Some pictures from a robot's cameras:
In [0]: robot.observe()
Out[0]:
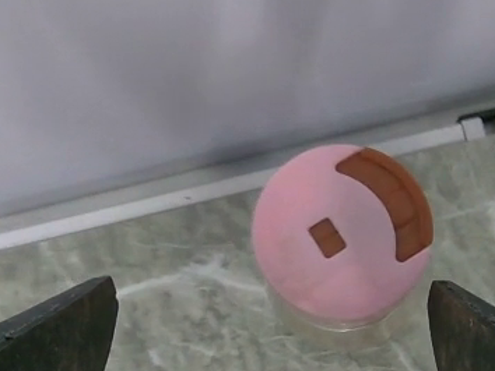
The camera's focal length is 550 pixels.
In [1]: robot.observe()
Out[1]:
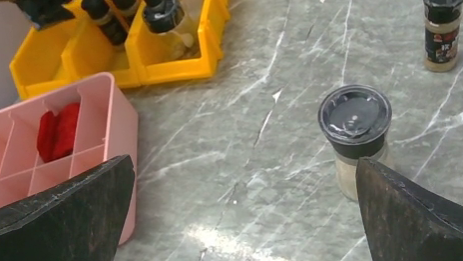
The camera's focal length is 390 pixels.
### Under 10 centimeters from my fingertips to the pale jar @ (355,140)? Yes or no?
no

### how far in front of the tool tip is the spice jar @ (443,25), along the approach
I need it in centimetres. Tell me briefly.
The spice jar @ (443,25): 27.5 centimeters.

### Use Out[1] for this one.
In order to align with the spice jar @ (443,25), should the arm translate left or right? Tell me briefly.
Right!

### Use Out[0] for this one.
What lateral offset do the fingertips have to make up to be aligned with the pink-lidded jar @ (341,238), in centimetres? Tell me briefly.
1.9 centimeters to the right, roughly.

